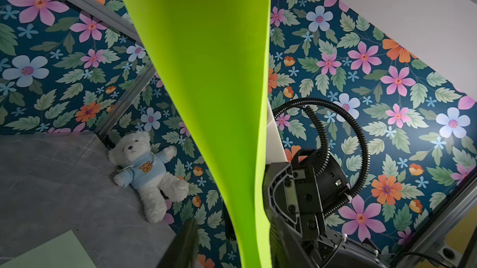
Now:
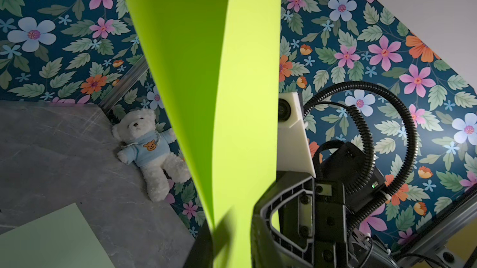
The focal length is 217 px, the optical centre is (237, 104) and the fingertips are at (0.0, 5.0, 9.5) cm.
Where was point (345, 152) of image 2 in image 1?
[316, 155]
